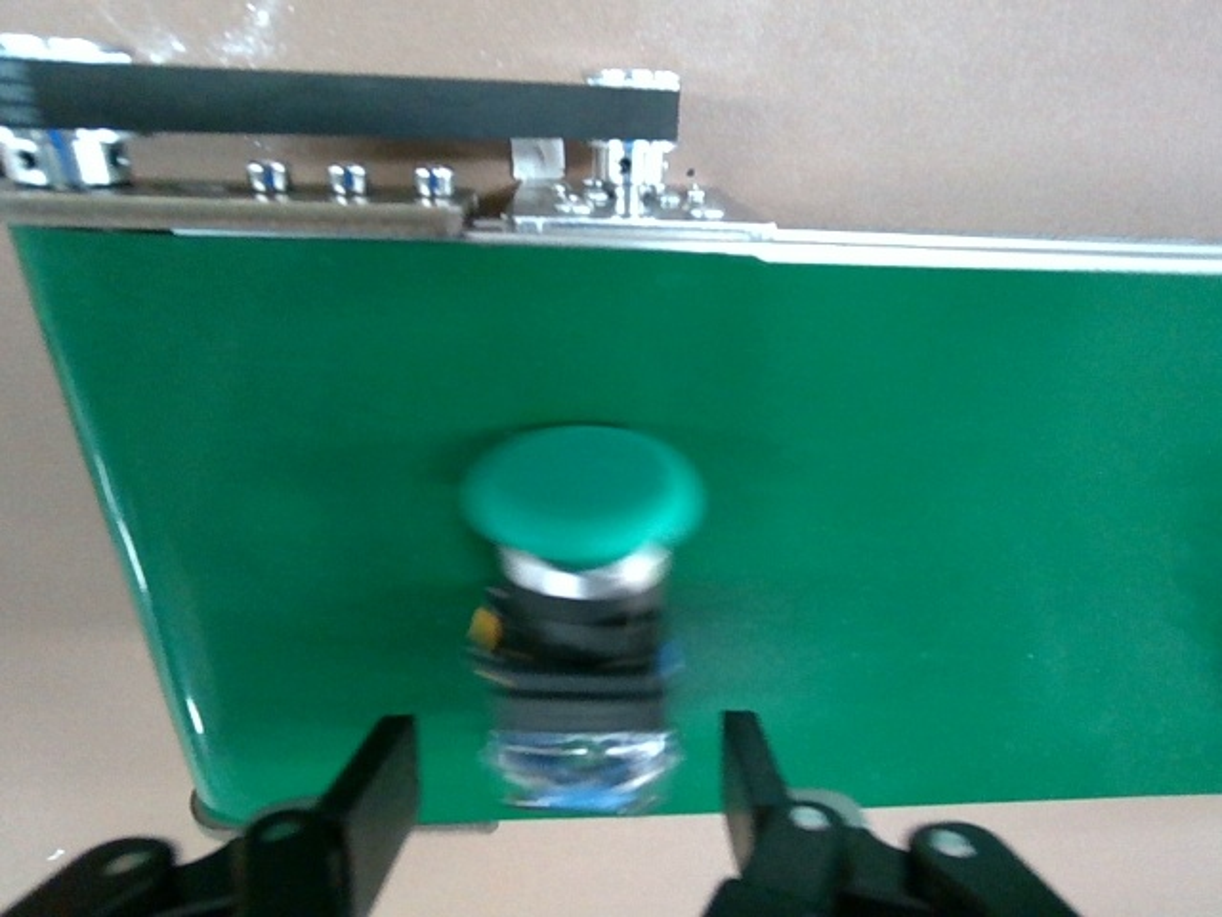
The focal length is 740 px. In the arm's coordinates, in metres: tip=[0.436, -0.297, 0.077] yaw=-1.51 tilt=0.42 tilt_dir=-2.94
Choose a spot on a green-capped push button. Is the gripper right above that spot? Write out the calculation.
Green-capped push button: at (579, 497)
Going straight down, the gripper lands at: (570, 746)
Offset right in the image ≈ 0.005 m
Offset up in the image ≈ 0.060 m
Image right, in the arm's axes = (cos(yaw), sin(yaw)) = (cos(-1.51), sin(-1.51)) = (0.061, -0.998)
Image up, in the arm's axes = (-sin(yaw), cos(yaw)) = (0.998, 0.061)
Move = offset right · image right + offset up · image up = 0.005 · (0.061, -0.998) + 0.060 · (0.998, 0.061) = (0.060, -0.001) m
Target = tip + move = (0.436, -0.297) + (0.060, -0.001) = (0.496, -0.298) m
Distance to move = √(0.060² + (-0.001)²) = 0.060 m
Lined up (within 0.02 m)? 0.060 ≥ 0.02, so no
